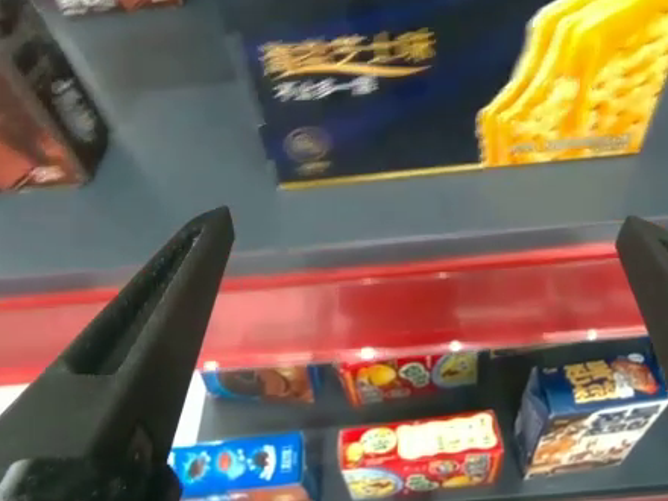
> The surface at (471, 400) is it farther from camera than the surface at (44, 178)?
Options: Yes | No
Yes
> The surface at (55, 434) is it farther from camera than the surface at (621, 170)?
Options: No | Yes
No
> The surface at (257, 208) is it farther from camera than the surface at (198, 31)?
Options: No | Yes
No
